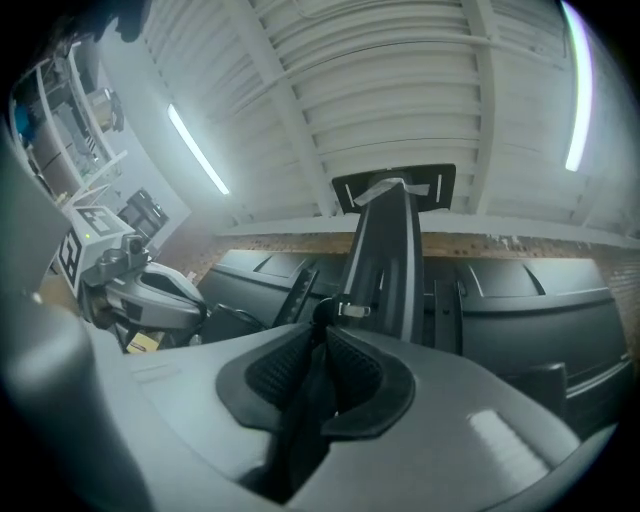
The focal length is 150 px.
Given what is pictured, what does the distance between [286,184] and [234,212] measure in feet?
3.584

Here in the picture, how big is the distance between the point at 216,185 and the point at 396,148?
1.842 m

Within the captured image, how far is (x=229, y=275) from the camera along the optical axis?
411mm

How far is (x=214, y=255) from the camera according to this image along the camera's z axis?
1802 millimetres

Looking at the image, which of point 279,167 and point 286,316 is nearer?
point 286,316

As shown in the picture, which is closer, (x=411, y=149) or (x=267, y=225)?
(x=411, y=149)

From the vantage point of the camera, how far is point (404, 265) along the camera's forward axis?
12.9 centimetres

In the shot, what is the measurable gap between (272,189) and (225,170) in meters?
0.760

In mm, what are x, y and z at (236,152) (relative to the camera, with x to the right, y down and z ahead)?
(-1005, -1203, 1454)

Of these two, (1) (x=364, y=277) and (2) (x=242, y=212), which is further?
(2) (x=242, y=212)

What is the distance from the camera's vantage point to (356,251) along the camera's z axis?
14.7 centimetres

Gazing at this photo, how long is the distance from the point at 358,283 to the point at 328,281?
0.522 feet

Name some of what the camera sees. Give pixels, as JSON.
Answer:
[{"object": "small knob", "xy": [325, 307]}]

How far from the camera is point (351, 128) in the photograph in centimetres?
103.5

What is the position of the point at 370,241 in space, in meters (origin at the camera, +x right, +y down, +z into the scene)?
(0.050, -0.013, 0.150)

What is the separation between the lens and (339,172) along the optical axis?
4.512 ft

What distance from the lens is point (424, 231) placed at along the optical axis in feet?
3.533

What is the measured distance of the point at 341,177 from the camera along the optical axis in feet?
1.050
